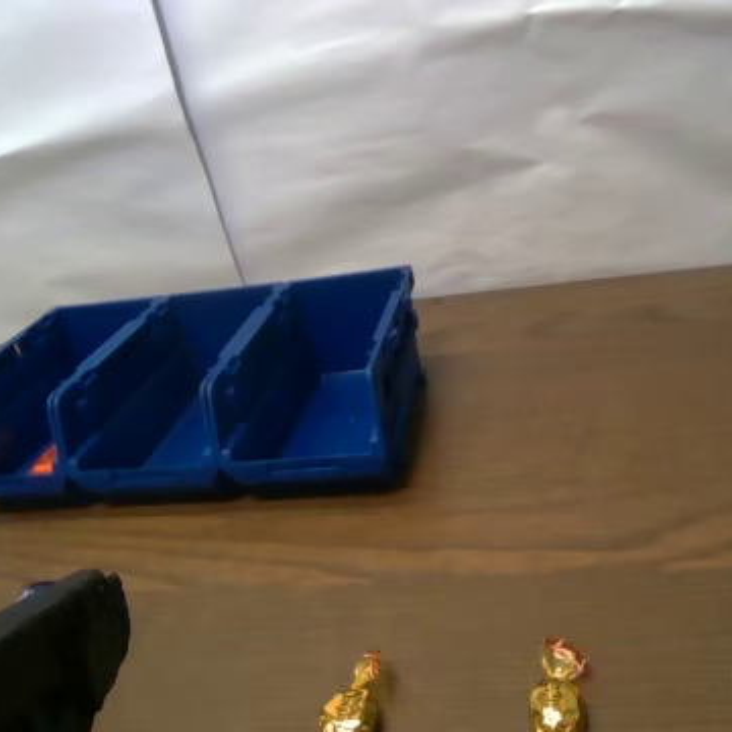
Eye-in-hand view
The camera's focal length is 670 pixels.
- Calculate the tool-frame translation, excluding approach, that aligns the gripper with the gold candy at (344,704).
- left by 0.04 m / down by 0.17 m
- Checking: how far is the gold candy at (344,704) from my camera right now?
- ~0.26 m
